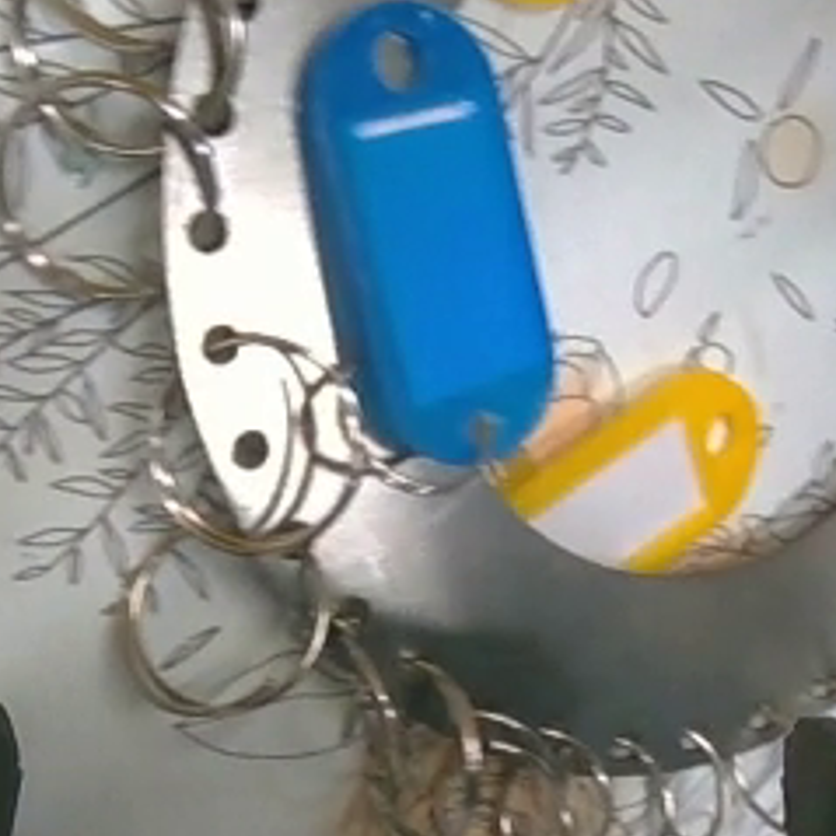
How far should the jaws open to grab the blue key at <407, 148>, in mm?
~23 millimetres
